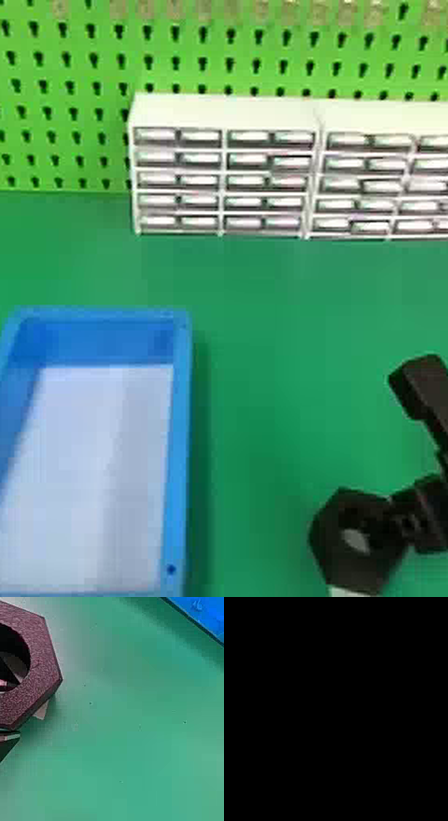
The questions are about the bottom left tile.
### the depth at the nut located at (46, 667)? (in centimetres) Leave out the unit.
14

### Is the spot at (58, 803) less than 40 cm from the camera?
yes

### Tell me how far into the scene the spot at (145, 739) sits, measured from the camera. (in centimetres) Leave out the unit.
22

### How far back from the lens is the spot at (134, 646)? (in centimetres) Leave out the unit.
24

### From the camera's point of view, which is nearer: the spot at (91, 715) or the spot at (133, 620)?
spot at (91, 715)

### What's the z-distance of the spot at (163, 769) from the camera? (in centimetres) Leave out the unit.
23

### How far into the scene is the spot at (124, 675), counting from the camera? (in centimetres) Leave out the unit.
23

